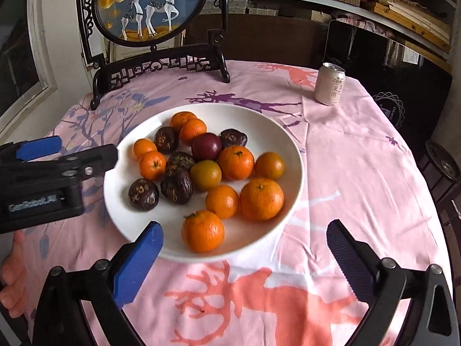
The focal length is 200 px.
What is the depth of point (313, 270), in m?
0.173
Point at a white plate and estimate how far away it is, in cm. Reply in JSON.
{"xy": [127, 213], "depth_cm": 18.8}
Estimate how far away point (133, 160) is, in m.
0.248
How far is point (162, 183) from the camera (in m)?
0.206
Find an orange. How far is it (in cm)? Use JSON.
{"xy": [203, 235], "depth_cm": 15.9}
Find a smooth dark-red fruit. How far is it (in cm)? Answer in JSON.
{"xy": [204, 147], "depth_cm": 23.0}
